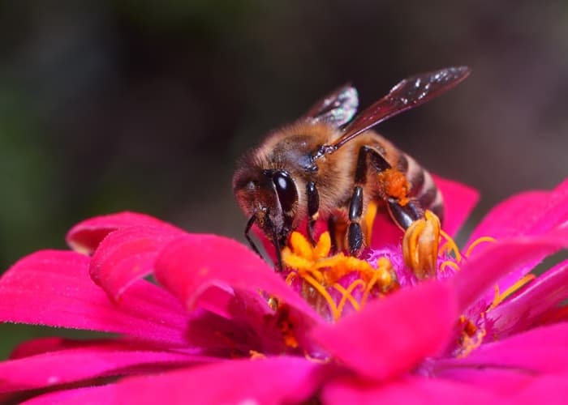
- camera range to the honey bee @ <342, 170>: 6cm
